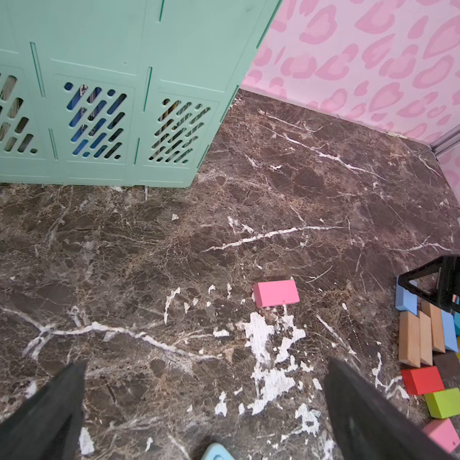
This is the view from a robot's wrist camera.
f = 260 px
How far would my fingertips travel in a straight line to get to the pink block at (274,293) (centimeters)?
26 centimeters

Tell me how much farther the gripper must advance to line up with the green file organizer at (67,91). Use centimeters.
17 centimeters

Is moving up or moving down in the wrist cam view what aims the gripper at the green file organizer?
Up

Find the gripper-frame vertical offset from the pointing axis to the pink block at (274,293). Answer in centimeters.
Down: 13 centimeters

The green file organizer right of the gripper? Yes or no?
No

